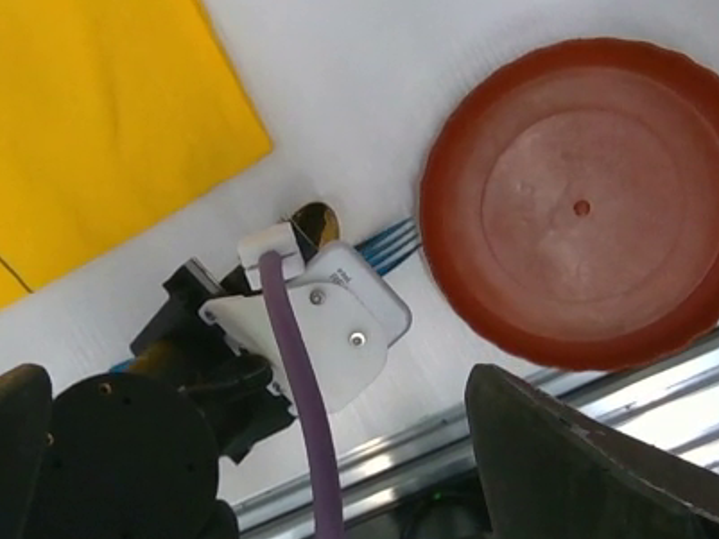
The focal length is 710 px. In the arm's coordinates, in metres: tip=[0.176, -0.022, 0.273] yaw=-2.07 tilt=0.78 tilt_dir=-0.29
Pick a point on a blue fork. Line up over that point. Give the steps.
Blue fork: pixel (386, 249)
Going straight down, the gripper lands at: (314, 303)
Gap right in the picture: about 0.020 m
Gap up in the picture: about 0.007 m
Picture right, in the arm's axes = (cos(yaw), sin(yaw)) = (cos(-2.07), sin(-2.07)) = (-0.479, -0.878)
Picture up, in the arm's axes = (-sin(yaw), cos(yaw)) = (0.878, -0.479)
Move = gap right * picture right + gap up * picture up = 0.020 * (-0.479, -0.878) + 0.007 * (0.878, -0.479) = (-0.003, -0.021) m
Goal = tip + move = (0.176, -0.022) + (-0.003, -0.021) = (0.173, -0.043) m
Distance to move = sqrt((-0.003)^2 + (-0.021)^2) = 0.021 m
Lined up to begin with (within 0.02 m)? 0.021 >= 0.02, so no
